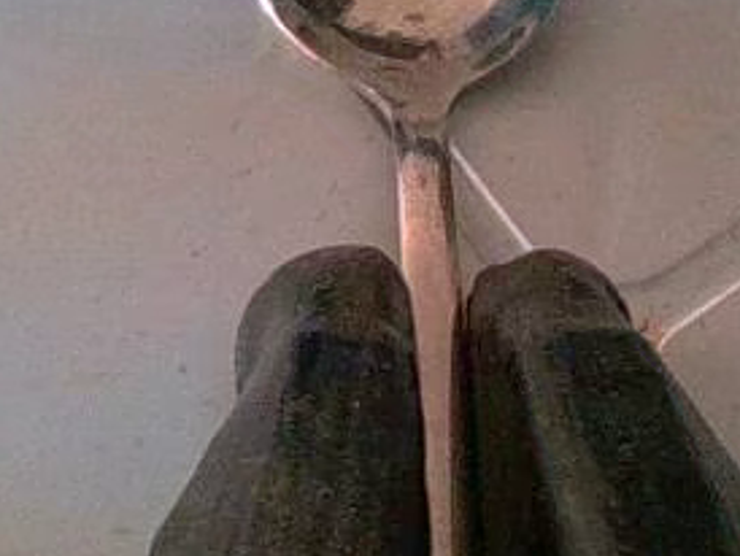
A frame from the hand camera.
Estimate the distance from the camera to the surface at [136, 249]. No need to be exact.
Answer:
11 centimeters
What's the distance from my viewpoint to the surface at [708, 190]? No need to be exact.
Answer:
12 centimeters
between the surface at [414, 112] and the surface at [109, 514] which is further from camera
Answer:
The surface at [414, 112]
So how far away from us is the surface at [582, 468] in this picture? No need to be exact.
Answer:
7 centimeters
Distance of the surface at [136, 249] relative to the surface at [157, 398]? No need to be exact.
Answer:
2 centimeters
